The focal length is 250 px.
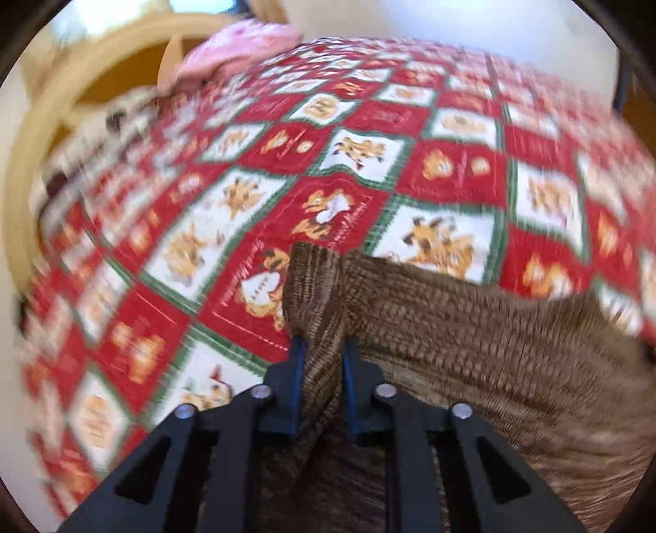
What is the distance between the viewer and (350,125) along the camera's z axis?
26.3 cm

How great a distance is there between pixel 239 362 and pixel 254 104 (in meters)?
0.434

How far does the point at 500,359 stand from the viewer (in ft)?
0.321

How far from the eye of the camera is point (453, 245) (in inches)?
5.94

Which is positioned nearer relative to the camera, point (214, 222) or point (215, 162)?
point (214, 222)

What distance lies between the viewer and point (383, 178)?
20.5 centimetres

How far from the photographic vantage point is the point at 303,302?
0.413ft

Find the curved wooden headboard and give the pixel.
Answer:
[82, 115]

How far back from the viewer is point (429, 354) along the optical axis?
0.366 feet

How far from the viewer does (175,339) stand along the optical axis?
0.554 ft

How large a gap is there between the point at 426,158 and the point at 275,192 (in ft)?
0.491

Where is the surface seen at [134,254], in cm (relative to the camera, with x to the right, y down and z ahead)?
(-21.1, -2.9, 22.8)

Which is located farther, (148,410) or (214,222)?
(214,222)

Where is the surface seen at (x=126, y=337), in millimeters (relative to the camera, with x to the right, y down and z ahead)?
(-178, 52, 175)

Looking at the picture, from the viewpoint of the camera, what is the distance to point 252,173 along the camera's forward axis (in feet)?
0.825

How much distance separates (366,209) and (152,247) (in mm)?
221

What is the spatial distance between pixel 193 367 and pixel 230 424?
11.7 centimetres

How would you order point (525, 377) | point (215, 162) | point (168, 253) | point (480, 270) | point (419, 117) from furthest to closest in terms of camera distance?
point (215, 162)
point (419, 117)
point (168, 253)
point (480, 270)
point (525, 377)
